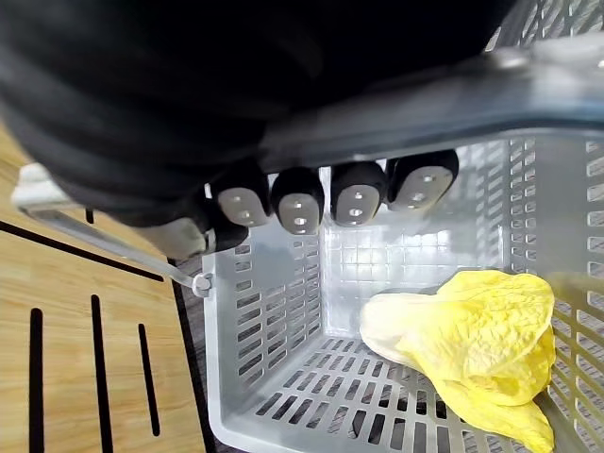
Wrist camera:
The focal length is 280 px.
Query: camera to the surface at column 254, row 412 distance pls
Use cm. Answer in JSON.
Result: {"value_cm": 24.8}
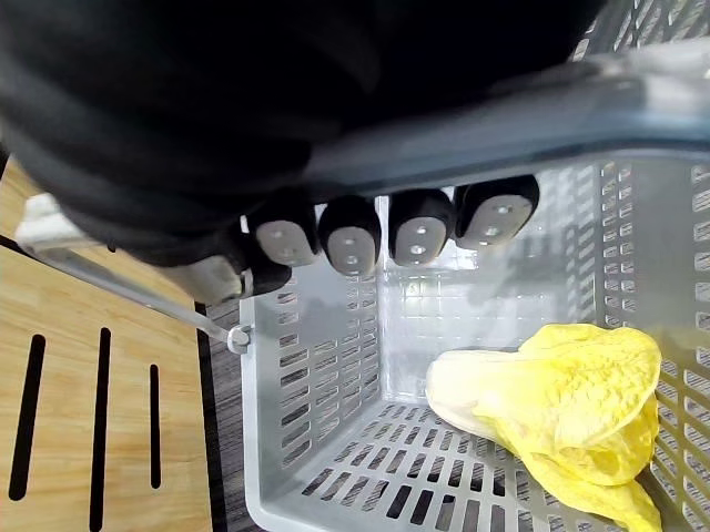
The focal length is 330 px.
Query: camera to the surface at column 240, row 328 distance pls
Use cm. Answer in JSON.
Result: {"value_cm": 21.7}
